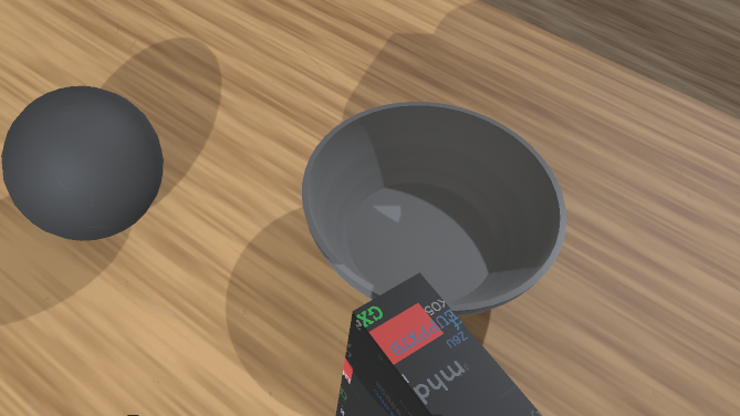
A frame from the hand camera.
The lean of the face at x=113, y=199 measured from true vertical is 14 deg.
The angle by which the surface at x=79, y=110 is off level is 9 deg.
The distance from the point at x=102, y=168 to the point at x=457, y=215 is 13.6 cm.
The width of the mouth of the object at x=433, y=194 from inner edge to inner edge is 8.8 cm.
